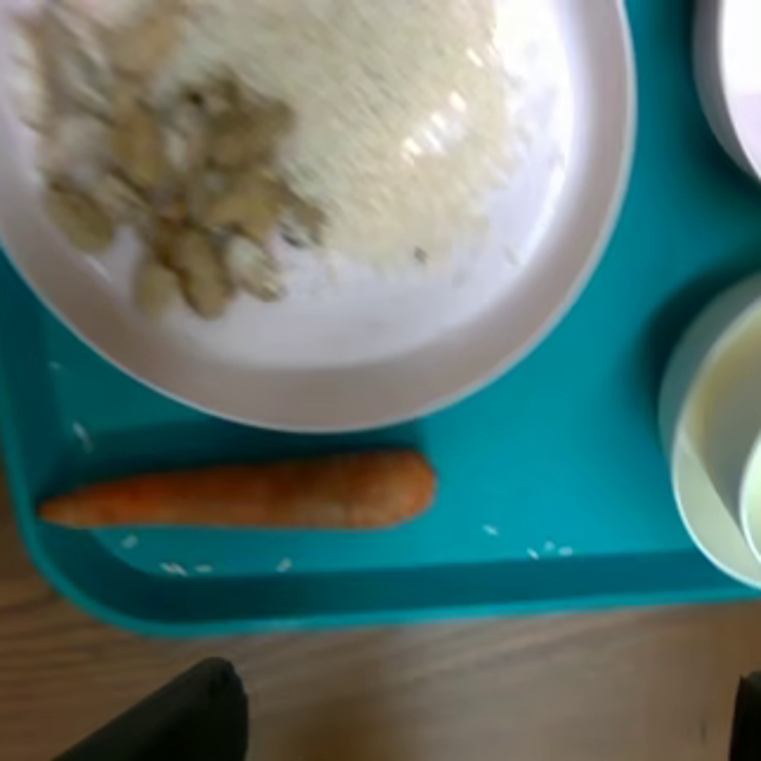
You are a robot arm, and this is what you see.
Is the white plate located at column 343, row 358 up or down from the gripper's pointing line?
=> It's down.
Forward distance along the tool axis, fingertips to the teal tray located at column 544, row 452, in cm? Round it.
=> 18 centimetres or so.
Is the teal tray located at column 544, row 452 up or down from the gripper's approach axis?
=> The gripper should go down.
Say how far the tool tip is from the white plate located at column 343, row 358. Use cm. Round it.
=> Estimated at 18 centimetres.
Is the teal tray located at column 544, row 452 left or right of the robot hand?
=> I'd say right.
